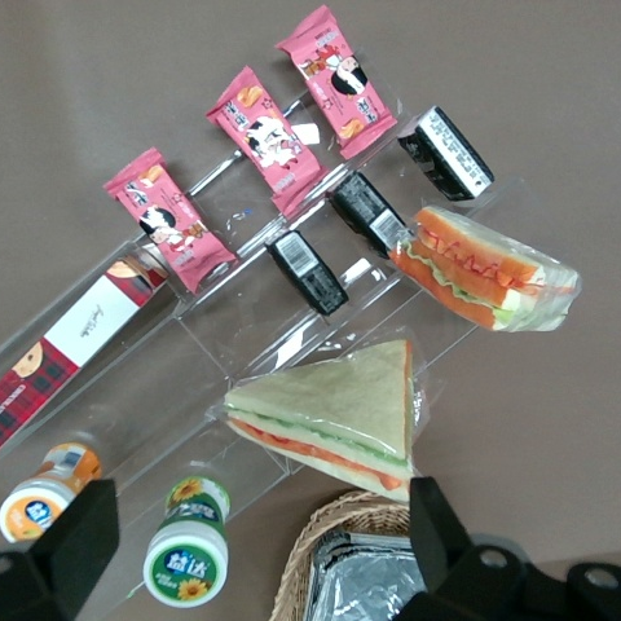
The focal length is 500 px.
Q: Tell me how much farther the gripper must advance to line up with the sandwich at pixel [338, 414]. Answer in cm. Number only.
A: 16.7
Q: Does the end effector have to travel left to line up with the sandwich at pixel [338, 414]?
A: no
